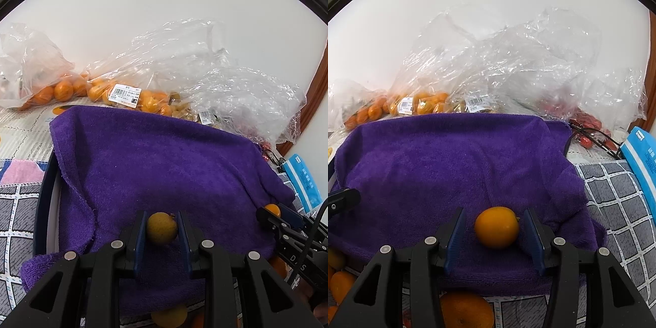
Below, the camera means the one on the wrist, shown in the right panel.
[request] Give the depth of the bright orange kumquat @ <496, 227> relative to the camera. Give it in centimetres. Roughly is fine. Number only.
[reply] 10
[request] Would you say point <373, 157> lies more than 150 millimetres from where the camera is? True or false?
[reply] True.
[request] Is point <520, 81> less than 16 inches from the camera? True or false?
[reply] True.
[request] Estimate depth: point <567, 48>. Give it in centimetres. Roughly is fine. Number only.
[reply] 13
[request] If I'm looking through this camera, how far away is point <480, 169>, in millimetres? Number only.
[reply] 180
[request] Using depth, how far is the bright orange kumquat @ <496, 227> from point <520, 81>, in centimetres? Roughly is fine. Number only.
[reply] 21
